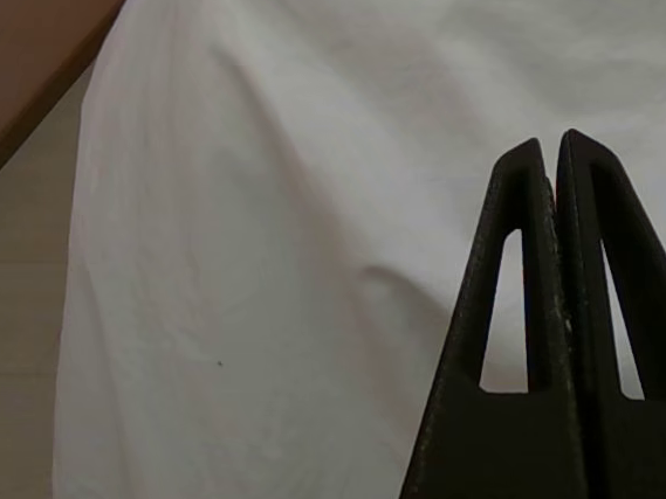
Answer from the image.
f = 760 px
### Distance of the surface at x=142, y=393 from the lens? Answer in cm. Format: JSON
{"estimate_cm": 35.0}

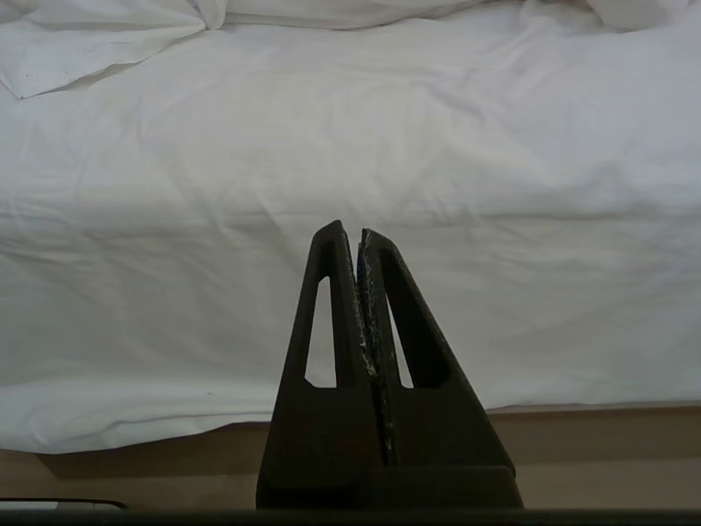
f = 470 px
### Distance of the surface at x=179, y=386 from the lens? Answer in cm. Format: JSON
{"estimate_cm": 45.7}

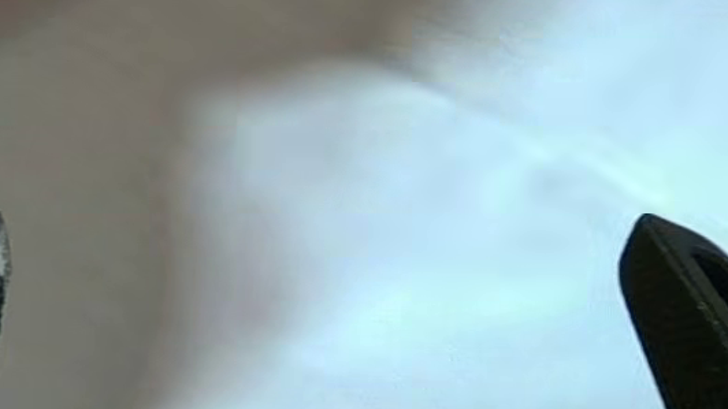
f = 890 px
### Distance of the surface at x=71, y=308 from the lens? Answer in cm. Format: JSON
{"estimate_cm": 117.8}

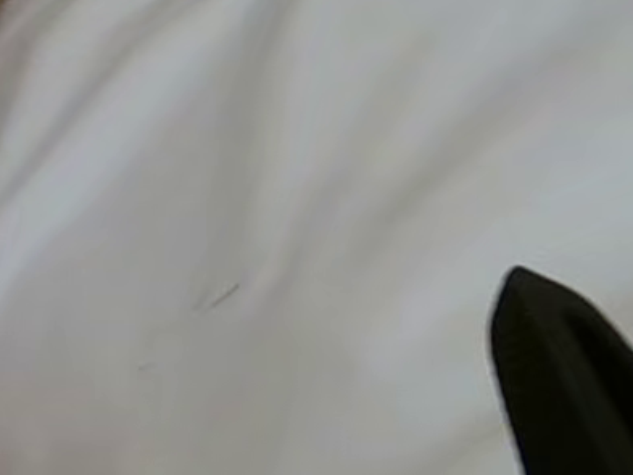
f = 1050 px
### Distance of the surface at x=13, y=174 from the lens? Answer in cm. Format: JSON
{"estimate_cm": 43.9}

